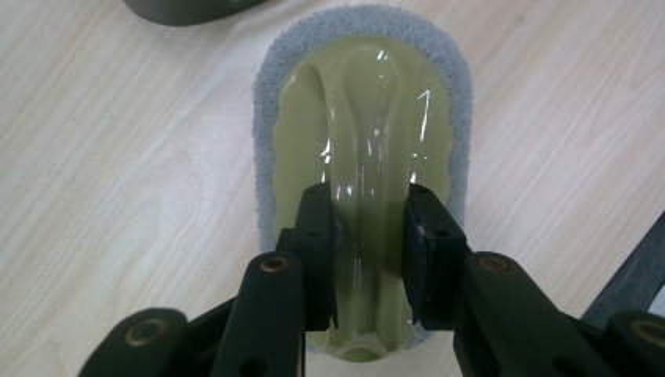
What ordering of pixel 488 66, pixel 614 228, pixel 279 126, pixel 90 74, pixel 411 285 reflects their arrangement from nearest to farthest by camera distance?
pixel 411 285, pixel 279 126, pixel 90 74, pixel 488 66, pixel 614 228

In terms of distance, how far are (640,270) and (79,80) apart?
34.9 centimetres

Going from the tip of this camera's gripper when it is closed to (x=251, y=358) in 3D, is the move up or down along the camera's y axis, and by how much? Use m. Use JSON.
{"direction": "down", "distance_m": 0.018}

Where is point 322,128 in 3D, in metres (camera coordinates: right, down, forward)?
(-0.003, -0.017, 0.098)

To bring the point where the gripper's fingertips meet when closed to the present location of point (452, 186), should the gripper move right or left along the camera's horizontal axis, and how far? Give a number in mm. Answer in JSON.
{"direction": "right", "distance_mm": 39}

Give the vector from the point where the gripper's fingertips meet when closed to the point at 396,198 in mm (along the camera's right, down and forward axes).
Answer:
(8, -5, -21)

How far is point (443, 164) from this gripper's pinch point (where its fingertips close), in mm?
32

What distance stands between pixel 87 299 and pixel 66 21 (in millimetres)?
142

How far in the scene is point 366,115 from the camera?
0.300ft

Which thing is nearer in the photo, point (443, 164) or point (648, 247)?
point (443, 164)

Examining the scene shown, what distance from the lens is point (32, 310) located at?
0.18 metres

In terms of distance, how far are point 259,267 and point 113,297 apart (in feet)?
0.52

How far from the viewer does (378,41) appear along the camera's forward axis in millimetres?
96

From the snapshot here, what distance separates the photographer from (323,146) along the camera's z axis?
9.9cm

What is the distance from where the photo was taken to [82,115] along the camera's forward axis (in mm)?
170

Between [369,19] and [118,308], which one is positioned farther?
[118,308]

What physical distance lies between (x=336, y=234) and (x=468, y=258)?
3.4 centimetres

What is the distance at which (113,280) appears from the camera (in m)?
0.18

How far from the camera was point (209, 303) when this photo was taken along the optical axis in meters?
0.19

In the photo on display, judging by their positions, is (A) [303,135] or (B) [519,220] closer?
(A) [303,135]

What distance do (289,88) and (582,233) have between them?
0.21 meters

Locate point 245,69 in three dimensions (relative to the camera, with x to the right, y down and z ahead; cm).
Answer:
(-4.5, -6.2, 17.6)

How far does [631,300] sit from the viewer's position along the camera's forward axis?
22.4 centimetres

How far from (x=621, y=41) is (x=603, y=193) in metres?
0.09

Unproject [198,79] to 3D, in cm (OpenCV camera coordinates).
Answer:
(-6.9, -5.6, 17.4)

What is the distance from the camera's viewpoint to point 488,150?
19.8cm

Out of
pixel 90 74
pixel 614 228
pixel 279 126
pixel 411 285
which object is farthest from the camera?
pixel 614 228
